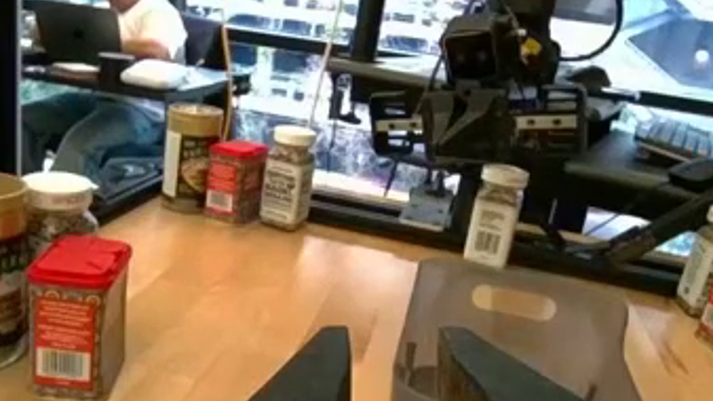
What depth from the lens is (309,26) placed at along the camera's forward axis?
3220mm

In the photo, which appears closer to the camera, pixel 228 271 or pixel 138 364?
pixel 138 364

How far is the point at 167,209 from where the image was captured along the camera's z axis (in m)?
0.73

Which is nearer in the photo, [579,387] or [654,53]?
[579,387]

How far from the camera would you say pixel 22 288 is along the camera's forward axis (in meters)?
0.40

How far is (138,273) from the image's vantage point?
22.42 inches

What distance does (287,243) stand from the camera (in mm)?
697

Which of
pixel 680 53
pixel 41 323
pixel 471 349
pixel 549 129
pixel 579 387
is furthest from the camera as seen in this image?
pixel 680 53

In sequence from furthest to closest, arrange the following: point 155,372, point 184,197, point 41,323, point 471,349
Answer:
point 184,197 > point 155,372 > point 41,323 > point 471,349

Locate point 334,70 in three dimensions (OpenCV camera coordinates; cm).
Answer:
(-4.2, -22.7, 122.1)

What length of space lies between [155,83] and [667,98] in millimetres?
2246

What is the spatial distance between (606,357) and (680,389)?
122mm

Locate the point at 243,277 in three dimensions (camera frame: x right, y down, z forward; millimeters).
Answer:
(-100, 68, 595)

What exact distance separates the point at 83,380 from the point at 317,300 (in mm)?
234

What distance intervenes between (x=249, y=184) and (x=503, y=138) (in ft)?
0.93

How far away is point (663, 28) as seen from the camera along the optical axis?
312.1 centimetres

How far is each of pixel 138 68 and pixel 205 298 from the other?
1.77 meters

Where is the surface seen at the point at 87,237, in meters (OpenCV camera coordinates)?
(-0.170, 0.023, 0.418)

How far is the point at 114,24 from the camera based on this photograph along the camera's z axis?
2297mm

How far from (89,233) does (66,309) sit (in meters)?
0.09

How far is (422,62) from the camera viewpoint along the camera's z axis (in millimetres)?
1259

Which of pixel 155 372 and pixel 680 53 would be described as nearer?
pixel 155 372

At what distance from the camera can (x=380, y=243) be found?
74.0 centimetres
